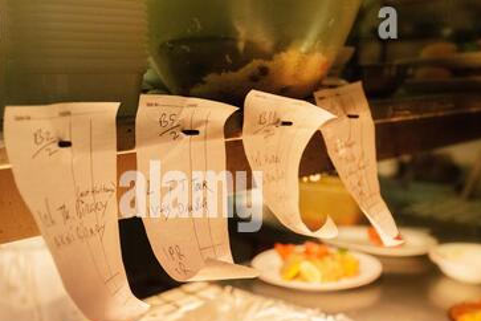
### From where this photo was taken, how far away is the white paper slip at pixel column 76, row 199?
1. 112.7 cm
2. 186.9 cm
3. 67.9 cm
3

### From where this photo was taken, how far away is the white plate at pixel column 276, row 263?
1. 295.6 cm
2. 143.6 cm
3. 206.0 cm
2

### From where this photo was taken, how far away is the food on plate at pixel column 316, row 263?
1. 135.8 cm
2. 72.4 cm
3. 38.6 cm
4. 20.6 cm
1

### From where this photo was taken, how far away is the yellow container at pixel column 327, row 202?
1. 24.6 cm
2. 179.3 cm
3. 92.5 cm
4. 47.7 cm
2

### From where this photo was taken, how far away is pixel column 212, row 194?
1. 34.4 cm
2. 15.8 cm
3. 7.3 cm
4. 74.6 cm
4

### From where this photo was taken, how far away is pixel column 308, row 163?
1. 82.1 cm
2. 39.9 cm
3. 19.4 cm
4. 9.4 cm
1

